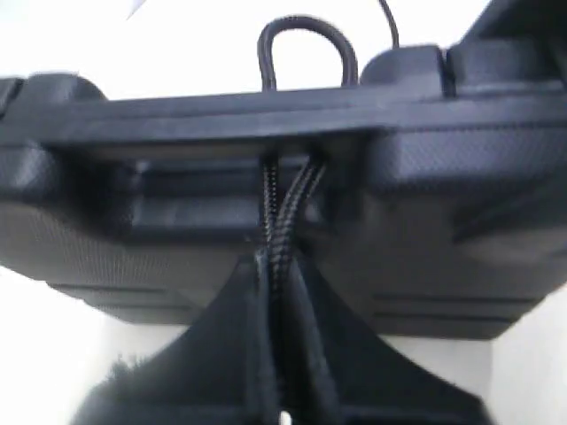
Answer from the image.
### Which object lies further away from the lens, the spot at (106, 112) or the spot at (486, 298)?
spot at (486, 298)

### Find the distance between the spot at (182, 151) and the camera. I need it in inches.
5.0

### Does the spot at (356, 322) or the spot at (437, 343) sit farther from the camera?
spot at (437, 343)

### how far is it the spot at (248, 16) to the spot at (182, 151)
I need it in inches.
18.3

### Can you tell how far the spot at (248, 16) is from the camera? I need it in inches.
21.4

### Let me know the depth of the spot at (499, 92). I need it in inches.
4.6

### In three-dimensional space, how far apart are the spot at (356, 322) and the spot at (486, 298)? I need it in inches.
5.7

